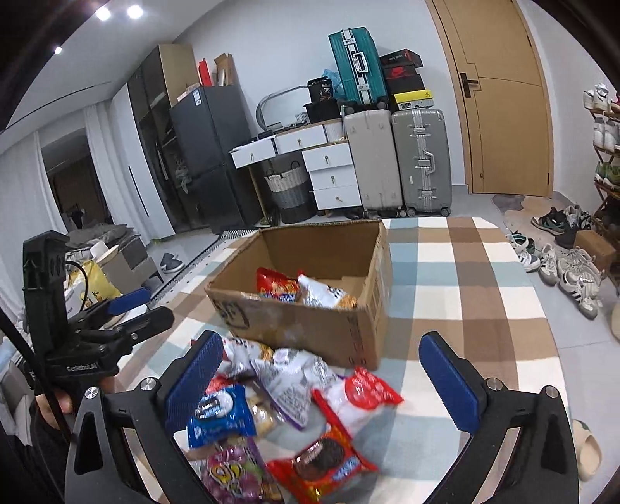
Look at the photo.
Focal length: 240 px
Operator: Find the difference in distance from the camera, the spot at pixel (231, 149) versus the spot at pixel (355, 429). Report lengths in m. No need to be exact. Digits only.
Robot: 2.3
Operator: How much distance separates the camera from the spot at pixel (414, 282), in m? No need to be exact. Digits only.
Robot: 0.4
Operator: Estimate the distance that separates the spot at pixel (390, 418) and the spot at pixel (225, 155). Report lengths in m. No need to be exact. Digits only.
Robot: 2.9
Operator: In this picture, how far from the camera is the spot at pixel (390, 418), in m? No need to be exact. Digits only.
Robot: 0.2
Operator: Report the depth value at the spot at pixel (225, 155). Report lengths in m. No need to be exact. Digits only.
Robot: 2.4
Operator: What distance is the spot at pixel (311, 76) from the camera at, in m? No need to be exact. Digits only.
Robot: 2.1
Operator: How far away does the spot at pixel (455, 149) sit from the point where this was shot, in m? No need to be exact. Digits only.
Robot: 2.3
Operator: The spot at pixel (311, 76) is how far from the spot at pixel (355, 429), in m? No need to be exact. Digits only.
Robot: 3.1
